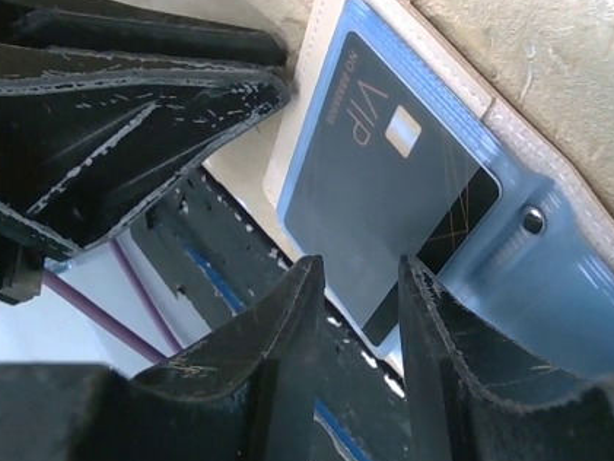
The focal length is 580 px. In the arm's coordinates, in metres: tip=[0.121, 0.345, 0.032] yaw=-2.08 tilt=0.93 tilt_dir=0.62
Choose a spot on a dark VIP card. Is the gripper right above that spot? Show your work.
Dark VIP card: pixel (388, 187)
Going straight down, the gripper lands at: (391, 252)
Offset right in the picture ≈ -0.001 m
Offset up in the picture ≈ 0.020 m
Picture right, in the arm's axes = (cos(yaw), sin(yaw)) = (cos(-2.08), sin(-2.08)) = (-0.487, -0.873)
Picture up, in the arm's axes = (-sin(yaw), cos(yaw)) = (0.873, -0.487)
Move = offset right × picture right + offset up × picture up = -0.001 × (-0.487, -0.873) + 0.020 × (0.873, -0.487) = (0.018, -0.009) m
New position = tip + move = (0.121, 0.345) + (0.018, -0.009) = (0.139, 0.336) m
Distance to move = √(0.018² + (-0.009)²) = 0.02012 m
Lined up (within 0.02 m)? 0.02012 ≥ 0.02, so no
